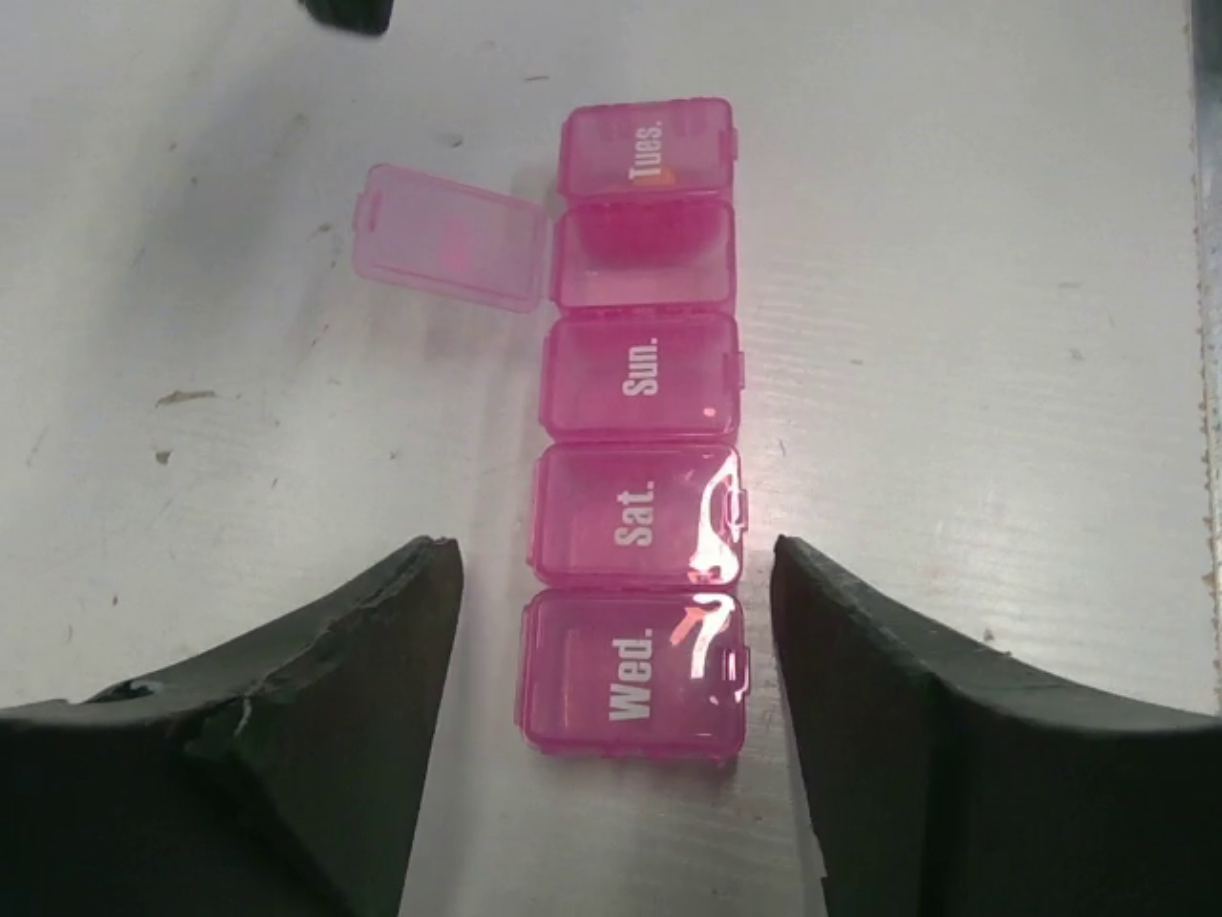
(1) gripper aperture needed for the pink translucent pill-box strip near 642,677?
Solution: 3 centimeters
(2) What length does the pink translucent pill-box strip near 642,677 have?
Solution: 4 centimeters
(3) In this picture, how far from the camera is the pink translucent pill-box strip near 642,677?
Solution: 13 centimeters
